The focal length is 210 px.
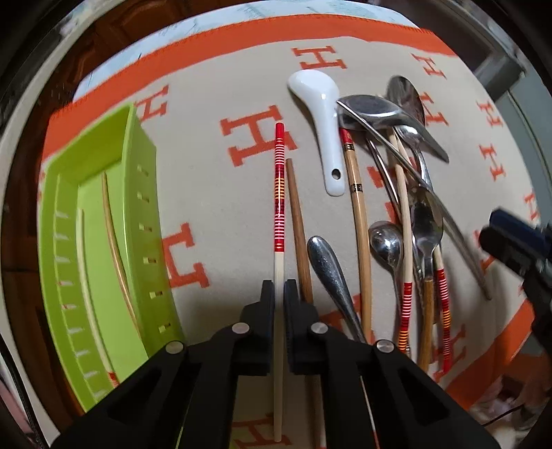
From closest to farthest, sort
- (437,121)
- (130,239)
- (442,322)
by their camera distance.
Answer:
1. (130,239)
2. (442,322)
3. (437,121)

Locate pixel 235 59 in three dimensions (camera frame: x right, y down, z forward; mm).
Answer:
(-39, -174, 157)

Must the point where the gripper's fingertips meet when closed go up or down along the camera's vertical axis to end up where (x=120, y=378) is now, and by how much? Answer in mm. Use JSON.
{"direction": "down", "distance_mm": 95}

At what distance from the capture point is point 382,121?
0.402 feet

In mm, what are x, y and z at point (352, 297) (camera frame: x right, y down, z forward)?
(51, 42, 127)

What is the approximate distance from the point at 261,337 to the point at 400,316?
10.5 centimetres

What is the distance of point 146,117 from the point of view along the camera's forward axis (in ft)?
0.499

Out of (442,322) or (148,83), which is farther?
(148,83)

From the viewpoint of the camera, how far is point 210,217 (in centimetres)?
13.7

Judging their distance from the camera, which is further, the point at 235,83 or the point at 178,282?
the point at 235,83

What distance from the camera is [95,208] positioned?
140 mm

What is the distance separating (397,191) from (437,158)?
0.222ft

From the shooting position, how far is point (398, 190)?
12.6 cm

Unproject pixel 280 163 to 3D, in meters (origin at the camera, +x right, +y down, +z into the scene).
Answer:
(0.004, -0.047, 0.138)

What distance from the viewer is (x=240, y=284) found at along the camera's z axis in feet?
0.428

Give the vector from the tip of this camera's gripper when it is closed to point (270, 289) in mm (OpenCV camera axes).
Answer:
(-2, -5, -21)

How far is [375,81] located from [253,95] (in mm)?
121

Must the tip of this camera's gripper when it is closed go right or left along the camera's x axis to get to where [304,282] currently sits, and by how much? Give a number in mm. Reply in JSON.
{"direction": "right", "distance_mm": 19}

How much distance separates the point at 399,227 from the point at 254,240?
0.100 metres

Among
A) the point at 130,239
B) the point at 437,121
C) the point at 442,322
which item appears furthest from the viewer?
the point at 437,121

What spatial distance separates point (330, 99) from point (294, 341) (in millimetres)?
154

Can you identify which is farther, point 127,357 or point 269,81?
point 269,81

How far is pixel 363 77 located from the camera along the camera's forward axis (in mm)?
151

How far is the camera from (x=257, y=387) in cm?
12.0

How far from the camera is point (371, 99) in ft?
0.409

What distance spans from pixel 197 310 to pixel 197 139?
0.413 feet

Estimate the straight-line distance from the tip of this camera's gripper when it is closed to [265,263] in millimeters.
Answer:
17
